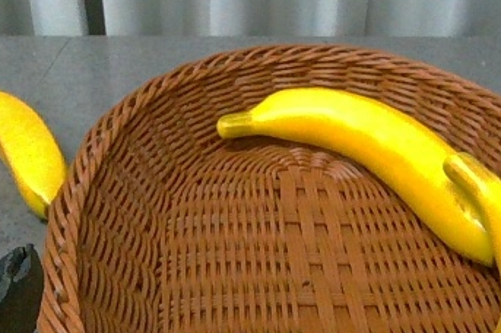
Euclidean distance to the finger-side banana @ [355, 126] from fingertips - 28 cm
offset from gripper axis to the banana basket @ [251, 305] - right by 1 cm, then down by 15 cm
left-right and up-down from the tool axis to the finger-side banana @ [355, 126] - right by 8 cm, then down by 11 cm
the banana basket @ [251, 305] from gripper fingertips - 20 cm
